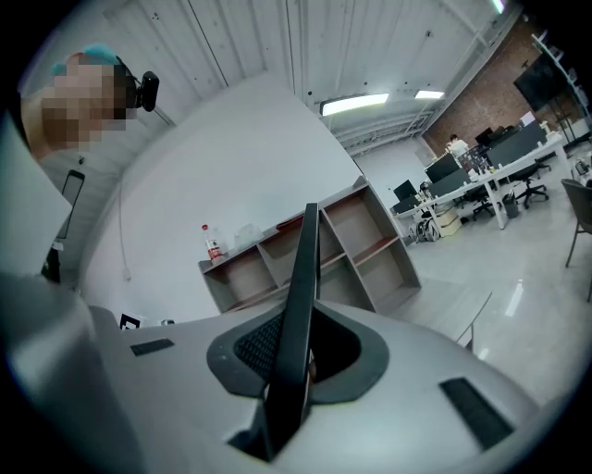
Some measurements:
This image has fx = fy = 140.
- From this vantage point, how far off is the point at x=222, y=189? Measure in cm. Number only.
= 74.2
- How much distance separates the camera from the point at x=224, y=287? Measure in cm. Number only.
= 65.2
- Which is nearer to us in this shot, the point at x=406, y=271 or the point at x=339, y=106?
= point at x=406, y=271
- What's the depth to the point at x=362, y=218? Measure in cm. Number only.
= 69.3
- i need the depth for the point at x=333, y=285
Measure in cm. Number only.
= 65.6
